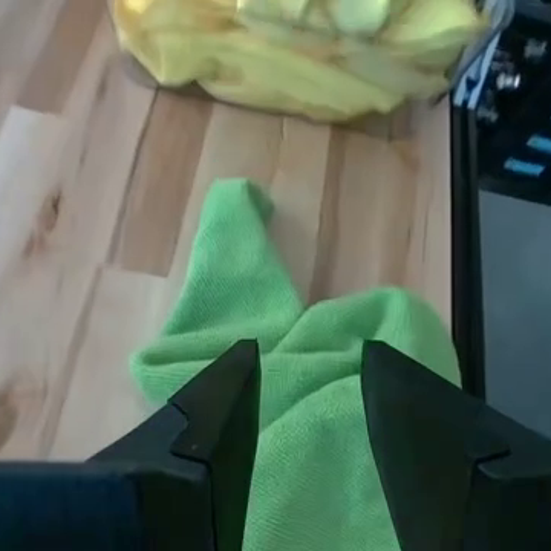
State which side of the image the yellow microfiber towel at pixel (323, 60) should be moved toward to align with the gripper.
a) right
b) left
b) left

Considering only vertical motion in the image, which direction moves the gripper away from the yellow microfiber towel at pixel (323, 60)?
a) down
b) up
a) down

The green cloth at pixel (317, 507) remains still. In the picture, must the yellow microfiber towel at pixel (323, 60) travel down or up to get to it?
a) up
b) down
b) down

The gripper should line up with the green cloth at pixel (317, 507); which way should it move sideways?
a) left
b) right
b) right

